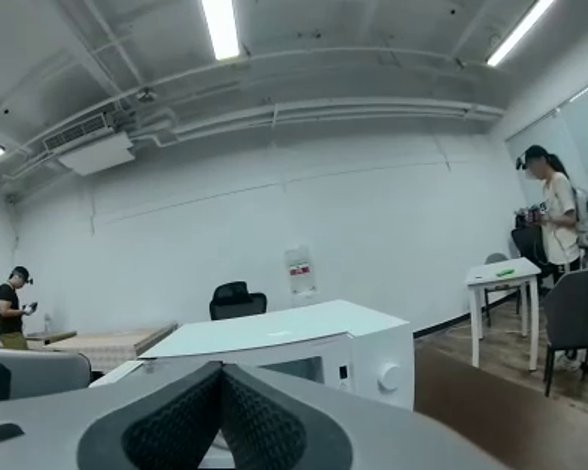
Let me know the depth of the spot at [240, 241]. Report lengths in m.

2.5 meters

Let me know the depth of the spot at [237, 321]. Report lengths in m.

0.5 meters

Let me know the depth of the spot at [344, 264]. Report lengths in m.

2.6 meters

